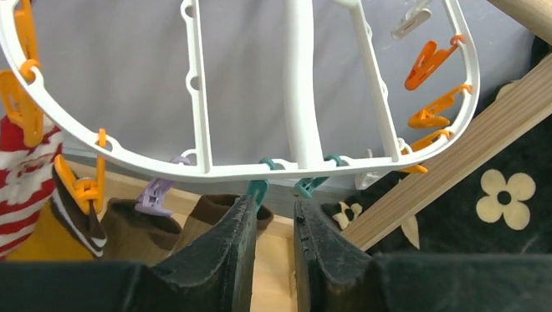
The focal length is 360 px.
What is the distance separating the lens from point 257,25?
1.773 feet

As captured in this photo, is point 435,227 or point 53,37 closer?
point 53,37

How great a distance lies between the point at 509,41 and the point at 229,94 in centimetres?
52.6

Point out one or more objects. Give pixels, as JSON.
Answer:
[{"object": "teal clip", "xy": [258, 186]}]

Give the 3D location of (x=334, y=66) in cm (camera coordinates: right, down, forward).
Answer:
(10.3, -15.7, 63.8)

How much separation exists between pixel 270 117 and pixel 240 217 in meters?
0.588

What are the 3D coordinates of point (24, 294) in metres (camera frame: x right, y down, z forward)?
(-0.023, 0.013, 0.033)

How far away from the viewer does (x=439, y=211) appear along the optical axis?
0.687 m

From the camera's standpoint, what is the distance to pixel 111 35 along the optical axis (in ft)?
1.658

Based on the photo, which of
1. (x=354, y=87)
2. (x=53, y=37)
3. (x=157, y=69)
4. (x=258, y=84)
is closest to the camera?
(x=53, y=37)

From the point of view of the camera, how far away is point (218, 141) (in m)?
0.722

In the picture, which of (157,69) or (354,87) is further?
(354,87)

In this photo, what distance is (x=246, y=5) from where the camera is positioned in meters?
0.515

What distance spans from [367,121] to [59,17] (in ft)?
1.877

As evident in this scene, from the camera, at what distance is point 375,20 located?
58.3cm

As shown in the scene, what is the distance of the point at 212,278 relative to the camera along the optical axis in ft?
0.220

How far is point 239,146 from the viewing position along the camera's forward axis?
0.743 metres

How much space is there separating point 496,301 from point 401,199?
0.482 meters
